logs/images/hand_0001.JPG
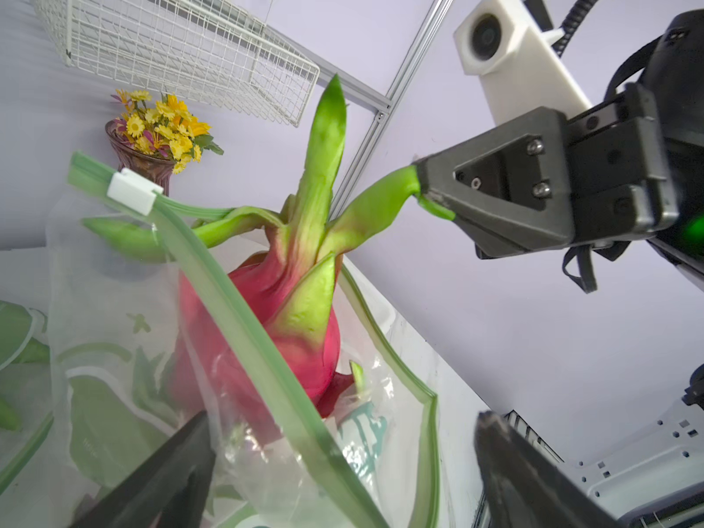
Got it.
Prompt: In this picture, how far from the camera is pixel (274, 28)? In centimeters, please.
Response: Approximately 49.3cm.

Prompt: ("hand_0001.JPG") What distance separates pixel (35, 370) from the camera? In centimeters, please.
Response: Approximately 33.7cm.

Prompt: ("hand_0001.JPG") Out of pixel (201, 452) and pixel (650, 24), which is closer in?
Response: Pixel (201, 452).

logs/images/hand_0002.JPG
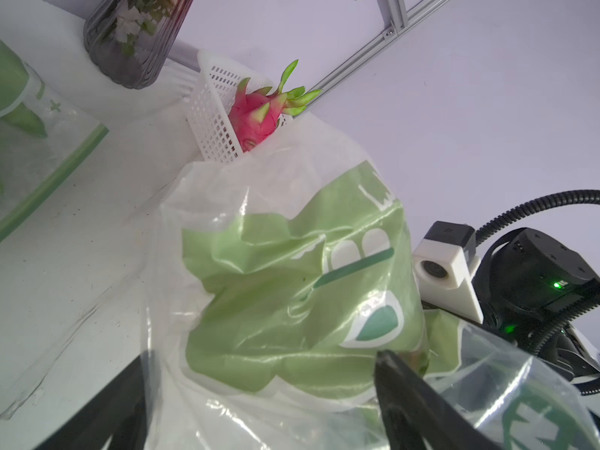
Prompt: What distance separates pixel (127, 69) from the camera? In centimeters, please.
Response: Approximately 33.8cm.

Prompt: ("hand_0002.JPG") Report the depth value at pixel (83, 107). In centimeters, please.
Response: Approximately 29.6cm.

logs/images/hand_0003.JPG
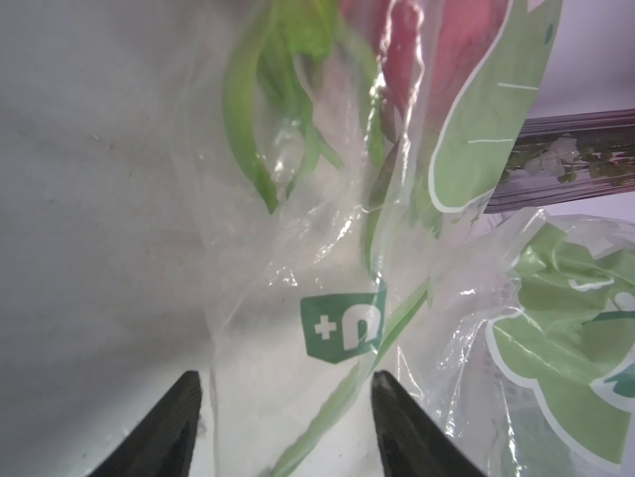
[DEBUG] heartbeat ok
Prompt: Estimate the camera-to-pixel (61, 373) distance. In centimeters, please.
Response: Approximately 7.7cm.

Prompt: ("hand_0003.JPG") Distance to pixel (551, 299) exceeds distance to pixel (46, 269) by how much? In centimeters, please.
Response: Approximately 11.4cm.

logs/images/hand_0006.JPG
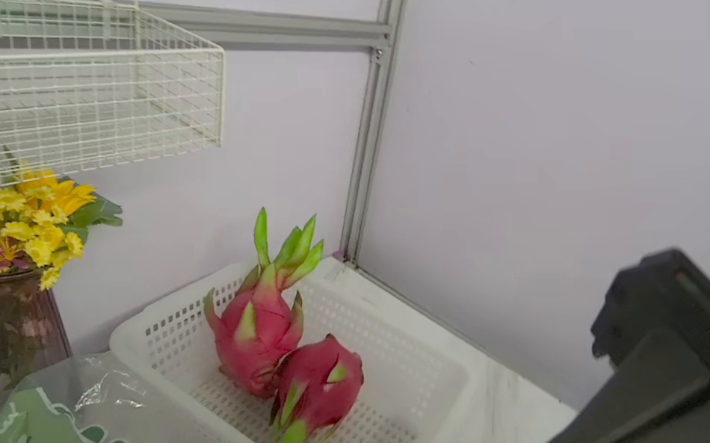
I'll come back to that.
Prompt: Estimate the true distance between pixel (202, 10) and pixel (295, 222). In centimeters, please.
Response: Approximately 37.5cm.

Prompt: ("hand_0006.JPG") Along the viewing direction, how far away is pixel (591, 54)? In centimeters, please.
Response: Approximately 66.5cm.

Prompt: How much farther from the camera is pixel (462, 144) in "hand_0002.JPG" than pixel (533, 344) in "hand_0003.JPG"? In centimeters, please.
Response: 50.8cm.

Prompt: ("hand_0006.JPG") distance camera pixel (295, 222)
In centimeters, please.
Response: Approximately 88.3cm.

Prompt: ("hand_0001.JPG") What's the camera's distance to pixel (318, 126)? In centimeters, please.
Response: Approximately 11.3cm.

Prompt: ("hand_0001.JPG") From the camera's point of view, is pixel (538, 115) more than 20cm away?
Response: No.

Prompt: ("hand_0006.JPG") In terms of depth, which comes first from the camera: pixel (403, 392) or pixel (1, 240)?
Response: Pixel (1, 240).

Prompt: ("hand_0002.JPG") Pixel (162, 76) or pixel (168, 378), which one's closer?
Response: Pixel (168, 378).

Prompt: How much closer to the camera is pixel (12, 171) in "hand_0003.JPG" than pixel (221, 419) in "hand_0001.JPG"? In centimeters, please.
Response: 2.7cm.

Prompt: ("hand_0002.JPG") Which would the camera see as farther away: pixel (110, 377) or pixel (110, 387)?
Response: Pixel (110, 377).

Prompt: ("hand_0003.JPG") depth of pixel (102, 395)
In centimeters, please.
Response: Approximately 8.5cm.

